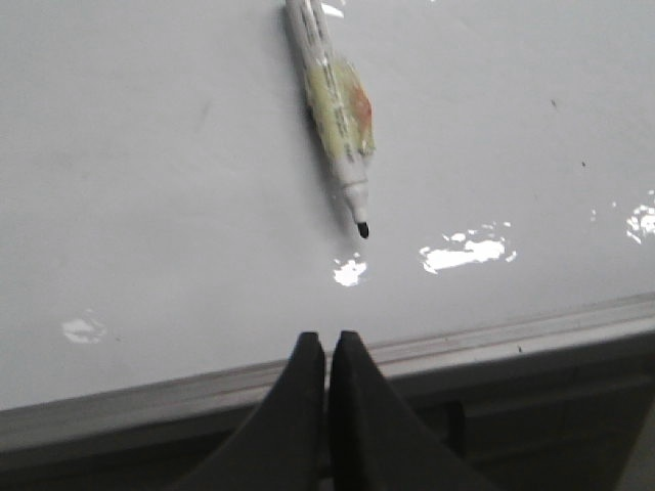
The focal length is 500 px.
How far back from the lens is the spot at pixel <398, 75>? About 10.2 in from the camera.
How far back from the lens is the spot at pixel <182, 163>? About 10.0 in from the camera.
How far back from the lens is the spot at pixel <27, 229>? About 9.8 in from the camera.
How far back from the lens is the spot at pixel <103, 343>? About 9.8 in from the camera.
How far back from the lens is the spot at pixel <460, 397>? About 10.3 in from the camera.
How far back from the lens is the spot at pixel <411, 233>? About 10.1 in from the camera.
